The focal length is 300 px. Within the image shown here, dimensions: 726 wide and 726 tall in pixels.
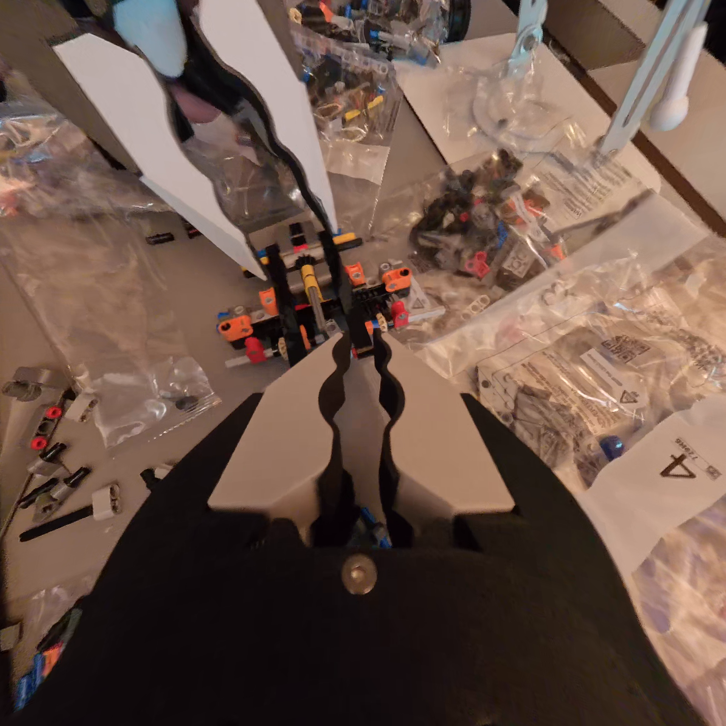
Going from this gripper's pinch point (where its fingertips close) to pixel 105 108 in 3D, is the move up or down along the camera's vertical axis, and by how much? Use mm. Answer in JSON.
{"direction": "up", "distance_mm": 81}

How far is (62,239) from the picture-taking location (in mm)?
194

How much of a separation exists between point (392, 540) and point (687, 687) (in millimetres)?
136

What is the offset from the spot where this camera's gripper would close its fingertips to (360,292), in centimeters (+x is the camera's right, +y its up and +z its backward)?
(-0.2, 2.4, -1.2)

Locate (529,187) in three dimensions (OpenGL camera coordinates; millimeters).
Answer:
(121, 127, -221)

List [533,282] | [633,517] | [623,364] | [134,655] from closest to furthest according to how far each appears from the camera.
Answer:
[134,655], [633,517], [623,364], [533,282]

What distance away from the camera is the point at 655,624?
140mm

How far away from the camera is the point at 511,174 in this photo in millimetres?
223

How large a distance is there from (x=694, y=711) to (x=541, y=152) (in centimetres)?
29.8

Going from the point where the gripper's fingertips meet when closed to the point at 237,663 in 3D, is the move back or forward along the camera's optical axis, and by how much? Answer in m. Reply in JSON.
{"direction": "back", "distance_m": 0.112}

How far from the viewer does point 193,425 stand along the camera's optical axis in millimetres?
169

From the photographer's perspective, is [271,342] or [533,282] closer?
[271,342]

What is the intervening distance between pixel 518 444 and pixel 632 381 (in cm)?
14.2

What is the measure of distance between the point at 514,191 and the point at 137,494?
30.0cm

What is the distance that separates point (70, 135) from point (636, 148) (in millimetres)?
438

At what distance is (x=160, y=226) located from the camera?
8.22 inches

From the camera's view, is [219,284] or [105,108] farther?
[219,284]

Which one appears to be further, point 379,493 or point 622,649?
point 379,493

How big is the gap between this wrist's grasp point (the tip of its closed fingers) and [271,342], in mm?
54

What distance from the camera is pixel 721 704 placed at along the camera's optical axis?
0.419 ft

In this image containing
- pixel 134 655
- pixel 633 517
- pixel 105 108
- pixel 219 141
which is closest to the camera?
pixel 134 655

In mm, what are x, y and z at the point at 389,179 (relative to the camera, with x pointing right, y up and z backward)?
(21, 144, -238)

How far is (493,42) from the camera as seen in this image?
30.1 cm

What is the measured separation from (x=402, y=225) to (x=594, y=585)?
0.216 metres

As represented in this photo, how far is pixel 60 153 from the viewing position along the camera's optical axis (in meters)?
0.188

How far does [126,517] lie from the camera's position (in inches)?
6.00

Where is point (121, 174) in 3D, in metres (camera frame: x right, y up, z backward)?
(-0.164, 0.129, -0.208)
